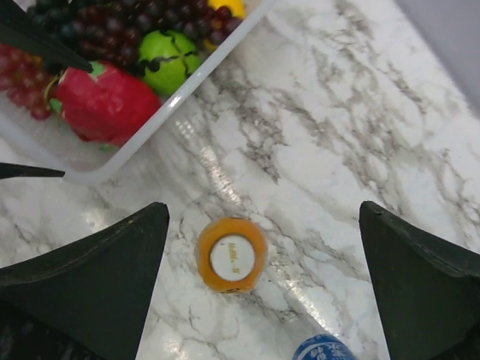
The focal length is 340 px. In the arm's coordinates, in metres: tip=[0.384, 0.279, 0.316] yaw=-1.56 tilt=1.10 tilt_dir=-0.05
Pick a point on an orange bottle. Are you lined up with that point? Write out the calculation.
Orange bottle: pixel (231, 250)
Spot straight below the gripper: (244, 232)
Error right in the image ≈ -0.014 m
Error up in the image ≈ -0.019 m
Image right, in the arm's axes = (cos(yaw), sin(yaw)) = (cos(-1.56), sin(-1.56)) = (0.011, -1.000)
Image up, in the arm's axes = (-sin(yaw), cos(yaw)) = (1.000, 0.011)
Move = error right * image right + error up * image up = -0.014 * (0.011, -1.000) + (-0.019) * (1.000, 0.011) = (-0.019, 0.014) m
Target = tip + move = (0.384, 0.279) + (-0.019, 0.014) = (0.365, 0.293) m
Length of the move = sqrt((-0.019)^2 + 0.014^2) = 0.024 m
Lined up (within 0.02 m)? 0.024 >= 0.02, so no
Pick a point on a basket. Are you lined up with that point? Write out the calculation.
Basket: pixel (48, 141)
Spot straight below the gripper: (244, 232)
Error right in the image ≈ -0.216 m
Error up in the image ≈ 0.093 m
Image right, in the arm's axes = (cos(yaw), sin(yaw)) = (cos(-1.56), sin(-1.56)) = (0.011, -1.000)
Image up, in the arm's axes = (-sin(yaw), cos(yaw)) = (1.000, 0.011)
Move = error right * image right + error up * image up = -0.216 * (0.011, -1.000) + 0.093 * (1.000, 0.011) = (0.091, 0.217) m
Target = tip + move = (0.384, 0.279) + (0.091, 0.217) = (0.475, 0.496) m
Length of the move = sqrt(0.091^2 + 0.217^2) = 0.235 m
Lined up (within 0.02 m)? 0.235 >= 0.02, so no
